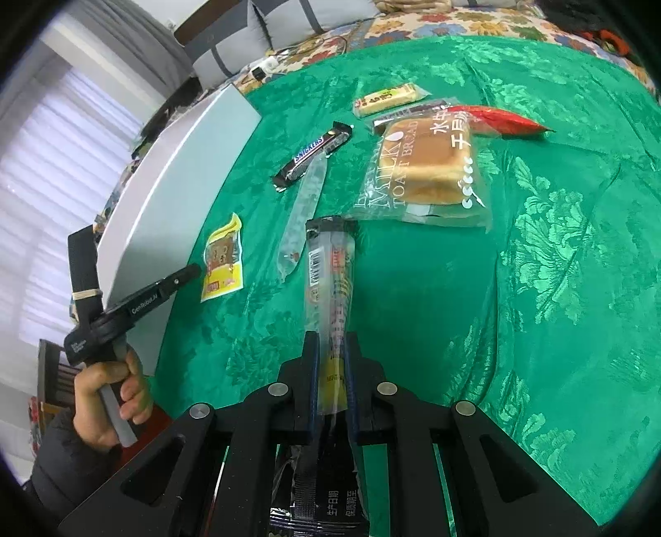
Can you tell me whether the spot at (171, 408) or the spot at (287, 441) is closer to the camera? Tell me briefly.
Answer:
Closer: the spot at (287, 441)
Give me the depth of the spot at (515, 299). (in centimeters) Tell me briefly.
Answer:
About 14.2 centimetres from the camera.
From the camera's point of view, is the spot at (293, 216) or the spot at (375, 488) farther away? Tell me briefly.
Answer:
Looks like the spot at (293, 216).
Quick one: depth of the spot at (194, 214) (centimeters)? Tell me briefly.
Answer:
Roughly 33.9 centimetres from the viewpoint.
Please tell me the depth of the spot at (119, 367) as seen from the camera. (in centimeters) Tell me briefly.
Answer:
Estimated at 17.4 centimetres.
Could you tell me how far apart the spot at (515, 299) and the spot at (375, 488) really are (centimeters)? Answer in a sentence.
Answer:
They're about 16.7 centimetres apart.
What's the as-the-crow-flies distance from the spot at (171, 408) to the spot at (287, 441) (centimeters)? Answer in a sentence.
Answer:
I'd say 29.7 centimetres.
